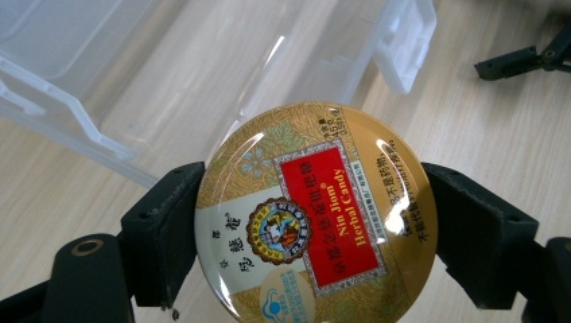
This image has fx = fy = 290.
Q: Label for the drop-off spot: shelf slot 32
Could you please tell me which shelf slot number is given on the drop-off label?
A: The label gives shelf slot 32.
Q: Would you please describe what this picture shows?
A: A black gripper is holding a round, gold-coloured tin of Nin Jiom Herbal Candy above a light wood-grain surface, with a clear plastic container nearby.
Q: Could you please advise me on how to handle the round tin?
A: Please grip it firmly but gently by its sides, keeping it steady so that it doesn't slip or get dented.
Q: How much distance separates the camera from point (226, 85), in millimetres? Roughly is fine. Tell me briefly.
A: About 257 millimetres from the camera.
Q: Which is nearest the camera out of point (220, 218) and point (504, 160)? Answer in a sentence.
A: That's point (220, 218).
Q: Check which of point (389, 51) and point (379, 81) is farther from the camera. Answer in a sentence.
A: I think point (379, 81).
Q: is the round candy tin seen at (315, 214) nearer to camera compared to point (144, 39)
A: yes
